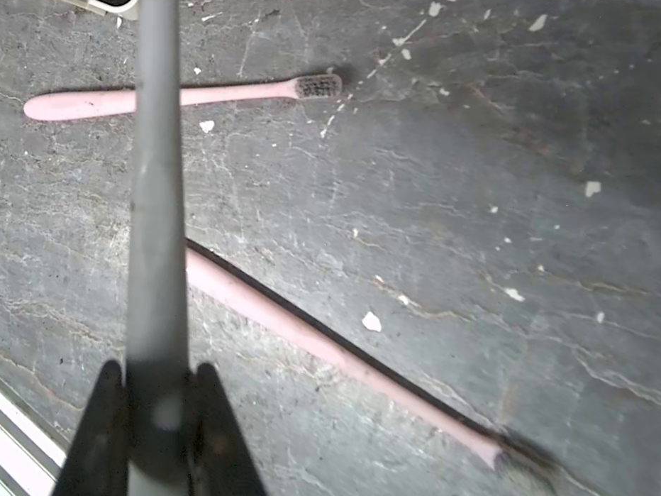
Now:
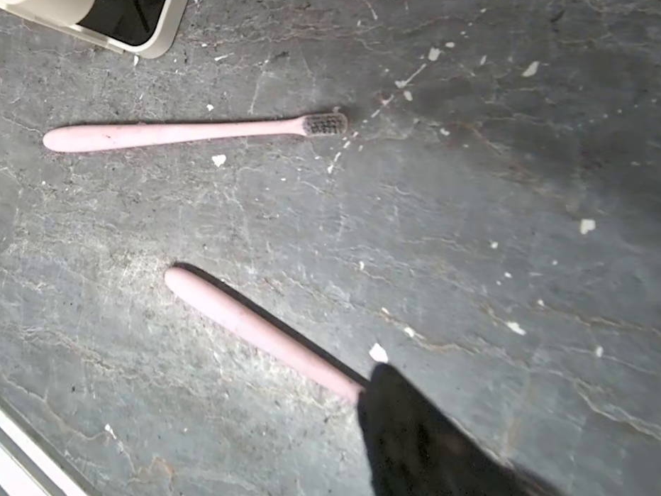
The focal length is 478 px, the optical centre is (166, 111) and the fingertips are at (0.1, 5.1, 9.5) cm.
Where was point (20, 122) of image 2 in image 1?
[0, 90]
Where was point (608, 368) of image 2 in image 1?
[609, 334]
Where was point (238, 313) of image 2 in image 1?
[227, 284]
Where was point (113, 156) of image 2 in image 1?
[97, 124]
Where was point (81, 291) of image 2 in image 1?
[67, 263]
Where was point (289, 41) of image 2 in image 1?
out of view
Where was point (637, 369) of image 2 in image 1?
[639, 334]
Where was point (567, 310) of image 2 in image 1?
[568, 276]
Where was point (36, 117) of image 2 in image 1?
[16, 84]
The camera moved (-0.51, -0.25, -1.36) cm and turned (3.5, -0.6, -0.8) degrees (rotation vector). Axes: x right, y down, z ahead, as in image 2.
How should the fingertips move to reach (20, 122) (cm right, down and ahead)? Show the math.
Match in image 1: (0, 90)
Lens distortion: small
Corrected for the turn = (0, 90) rotated by (-3.5, 0.6, 0.8) degrees = (6, 117)
Shift in x = 6 − 20 = -14 px
Pixels from centre = 6 − 166 = -160 px
Depth = (focal length × move right − pixels from centre × move ahead) ÷ shift = (478 × (-0.51) − (-160) × (-1.36)) ÷ (-14) = (-243.78 − 217.6) ÷ (-14) = -461.38 ÷ (-14) = 33.0 cm
Right of the camera = (x − centre x) × depth ÷ focal length = (20 − 166) × 33.0 ÷ 478 = -10.1 cm
Down from the camera = (y − centre y) × depth ÷ focal length = (122 − 111) × 33.0 ÷ 478 = 0.8 cm
Offset = (right, down, depth) − fingertips = (-10.1, 0.8, 33.0) − (0.1, 5.1, 9.5) = (-10.2, -4.3, 23.5) cm
Between the fingers? no
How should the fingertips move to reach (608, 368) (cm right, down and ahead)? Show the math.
Match in image 1: (609, 334)
Lens distortion: small
Corrected for the turn = (609, 334) rotated by (-3.5, 0.6, 0.8) degrees = (629, 380)
Shift in x = 629 − 608 = 21 px
Pixels from centre = 629 − 166 = 463 px
Depth = (focal length × move right − pixels from centre × move ahead) ÷ shift = (478 × (-0.51) − 463 × (-1.36)) ÷ 21 = (-243.78 − (-629.68)) ÷ 21 = 385.9 ÷ 21 = 18.4 cm
Right of the camera ≈ 17.1 cm
Down from the camera ≈ 9.3 cm
Offset = (right, down, depth) − fingertips = (17.1, 9.3, 18.4) − (0.1, 5.1, 9.5) = (17.0, 4.2, 8.9) cm
Between the fingers? no
